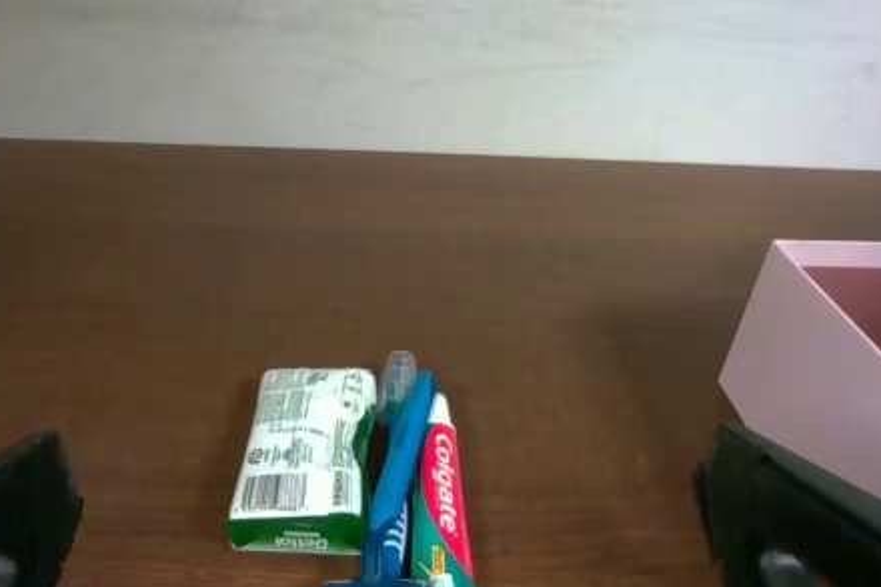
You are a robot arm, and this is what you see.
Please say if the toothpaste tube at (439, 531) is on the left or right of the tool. It's right for the toothpaste tube at (439, 531).
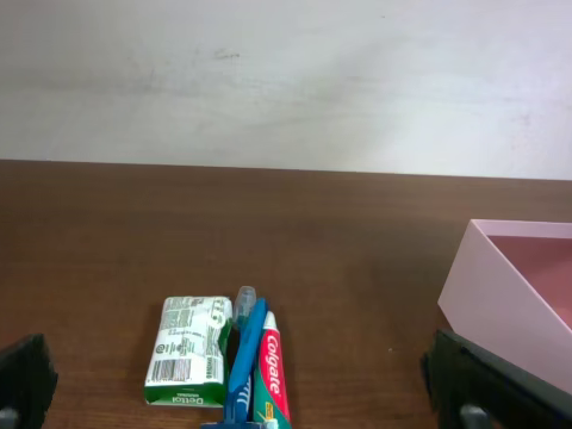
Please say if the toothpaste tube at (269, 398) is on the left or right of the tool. It's right for the toothpaste tube at (269, 398).
